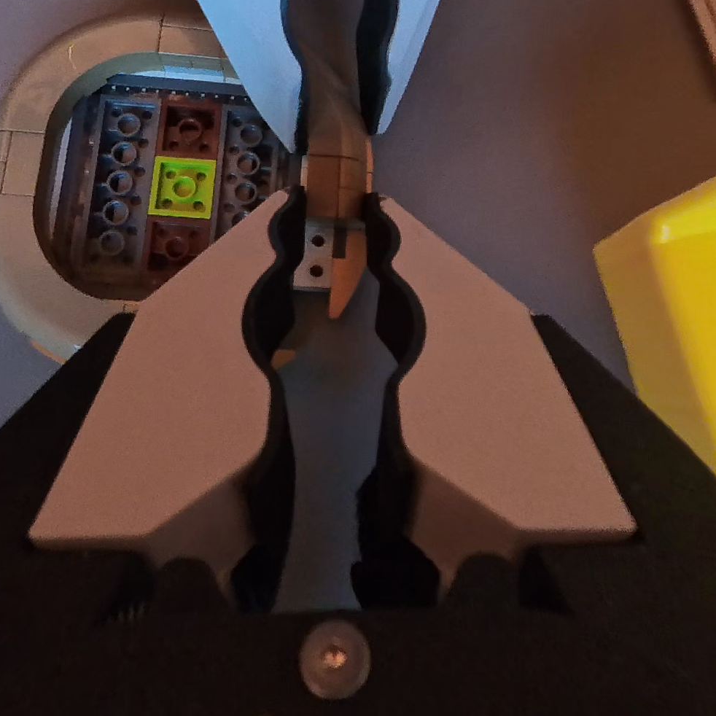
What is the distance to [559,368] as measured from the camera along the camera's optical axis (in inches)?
3.43

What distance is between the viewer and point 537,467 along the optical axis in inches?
2.96

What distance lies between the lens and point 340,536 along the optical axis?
16.0cm

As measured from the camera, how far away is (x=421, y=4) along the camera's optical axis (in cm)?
12.1

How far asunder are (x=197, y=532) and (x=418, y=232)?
0.069 metres

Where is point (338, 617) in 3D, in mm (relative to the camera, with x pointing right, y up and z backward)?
(-2, -22, -59)

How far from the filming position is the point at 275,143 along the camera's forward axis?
150 mm

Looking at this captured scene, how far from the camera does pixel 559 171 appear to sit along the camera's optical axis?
16.8 centimetres

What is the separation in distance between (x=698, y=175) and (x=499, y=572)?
0.159 meters

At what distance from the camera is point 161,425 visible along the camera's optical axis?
3.11 inches

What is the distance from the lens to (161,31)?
0.136 meters

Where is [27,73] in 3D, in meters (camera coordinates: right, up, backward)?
(-0.083, 0.072, -0.134)

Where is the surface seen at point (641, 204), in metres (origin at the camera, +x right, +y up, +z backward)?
(0.084, 0.047, -0.170)

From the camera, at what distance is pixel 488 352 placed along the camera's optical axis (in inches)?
3.53
